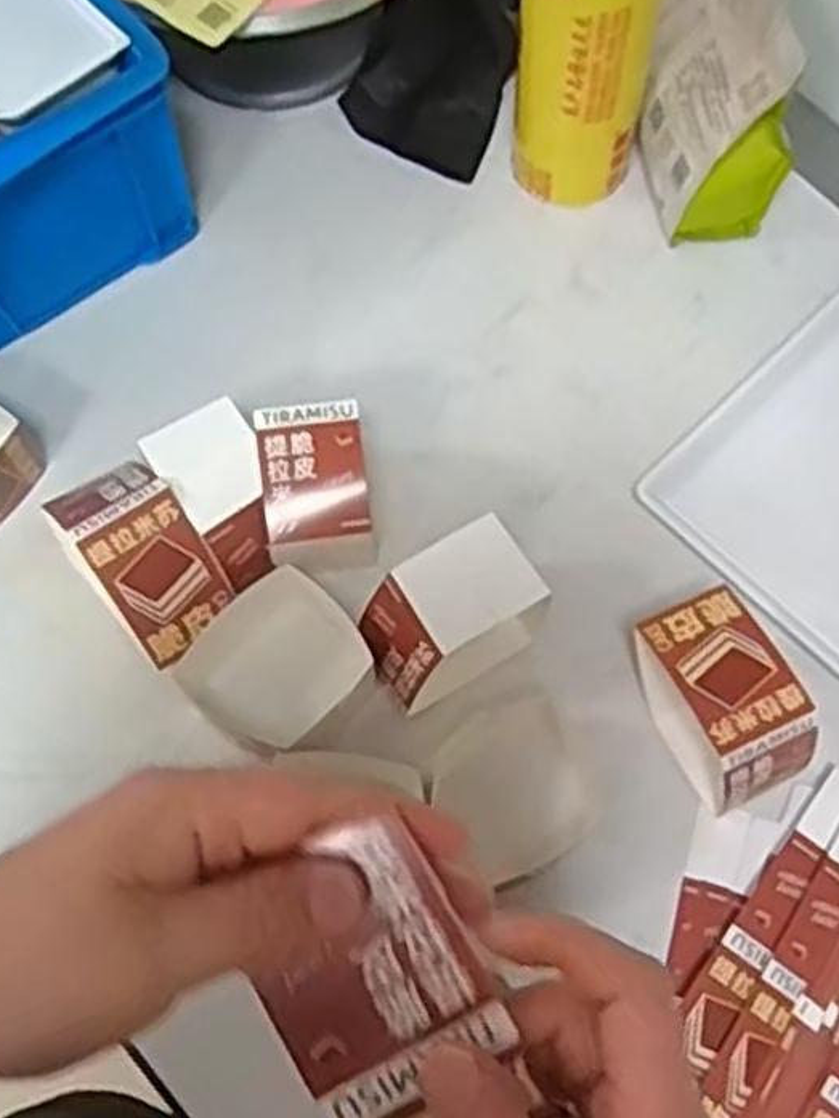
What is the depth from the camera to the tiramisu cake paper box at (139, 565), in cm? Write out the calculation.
Opposite edges: (72, 489), (185, 653)
True size across the line of sight ≈ 11.6 cm
Size in the image = √((185 − 72)² + (653 − 489)²) = 199 px
Focal length ≈ 1120 px
Distance = focal length × true size ÷ size in the image = 1120 × 11.6 ÷ 199 = 65.3 cm
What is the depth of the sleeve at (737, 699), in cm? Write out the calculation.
Opposite edges: (671, 605), (777, 786)
True size across the line of sight ≈ 12.2 cm
Size in the image = √((777 − 671)² + (786 − 605)²) = 210 px
Distance = focal length × true size ÷ size in the image = 1120 × 12.2 ÷ 210 = 65.1 cm
